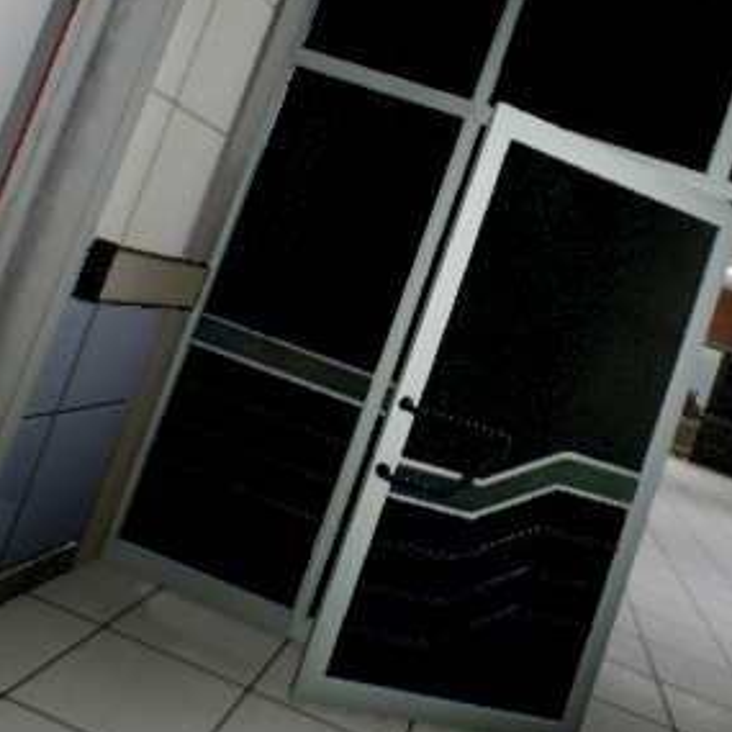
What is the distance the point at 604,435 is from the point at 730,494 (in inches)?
421

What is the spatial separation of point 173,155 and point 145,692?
158cm

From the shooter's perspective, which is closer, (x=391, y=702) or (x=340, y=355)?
(x=391, y=702)

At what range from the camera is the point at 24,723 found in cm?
228

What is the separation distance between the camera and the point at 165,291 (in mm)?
2872

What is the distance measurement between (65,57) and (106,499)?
1590mm

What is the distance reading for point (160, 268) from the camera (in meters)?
2.77

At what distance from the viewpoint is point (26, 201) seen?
7.42 feet

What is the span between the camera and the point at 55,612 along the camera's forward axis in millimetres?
2832

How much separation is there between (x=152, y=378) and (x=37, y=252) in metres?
0.90

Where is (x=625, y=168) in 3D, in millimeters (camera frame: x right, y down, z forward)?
(893, -687, 2668)

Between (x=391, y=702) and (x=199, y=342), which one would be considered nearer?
(x=391, y=702)

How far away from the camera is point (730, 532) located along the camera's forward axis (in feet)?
28.8

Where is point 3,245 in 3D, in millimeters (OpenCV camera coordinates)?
(-954, -346, 2280)

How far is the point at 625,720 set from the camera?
341 cm

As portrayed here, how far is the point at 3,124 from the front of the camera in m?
2.23

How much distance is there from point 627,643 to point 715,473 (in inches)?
455

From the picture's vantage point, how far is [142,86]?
225cm

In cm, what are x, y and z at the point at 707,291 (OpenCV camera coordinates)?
(122, -28, 282)

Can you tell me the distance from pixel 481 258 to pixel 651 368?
2.46ft
